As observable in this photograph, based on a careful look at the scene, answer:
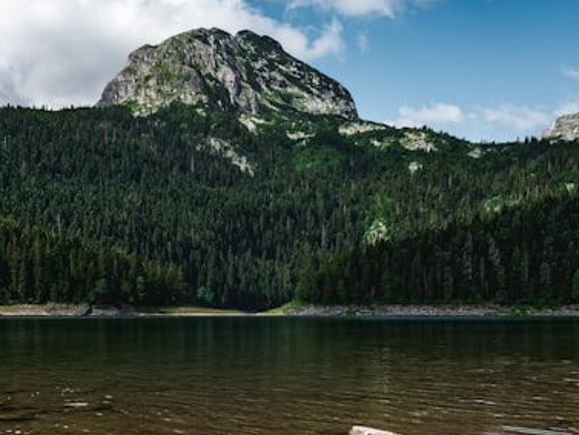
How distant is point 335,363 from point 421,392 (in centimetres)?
1997

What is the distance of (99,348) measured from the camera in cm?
7615

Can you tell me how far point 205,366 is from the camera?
2301 inches

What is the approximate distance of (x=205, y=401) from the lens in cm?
3823

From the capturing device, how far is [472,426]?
31.4 m

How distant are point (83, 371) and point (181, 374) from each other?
731 cm

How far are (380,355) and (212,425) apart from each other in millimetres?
40658

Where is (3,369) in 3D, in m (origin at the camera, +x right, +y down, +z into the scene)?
(-21.22, 11.41, 52.53)

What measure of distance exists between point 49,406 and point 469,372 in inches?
1228

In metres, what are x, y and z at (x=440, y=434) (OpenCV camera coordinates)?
(6.01, 8.84, 29.42)

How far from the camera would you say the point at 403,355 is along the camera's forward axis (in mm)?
69569

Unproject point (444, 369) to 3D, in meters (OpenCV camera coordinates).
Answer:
(11.66, 11.79, 55.95)

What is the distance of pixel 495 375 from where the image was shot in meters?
51.9

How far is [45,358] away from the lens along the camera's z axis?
204ft

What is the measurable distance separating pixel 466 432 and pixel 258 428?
8.50 meters

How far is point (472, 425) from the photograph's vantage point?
104 ft

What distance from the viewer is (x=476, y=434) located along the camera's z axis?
96.8ft
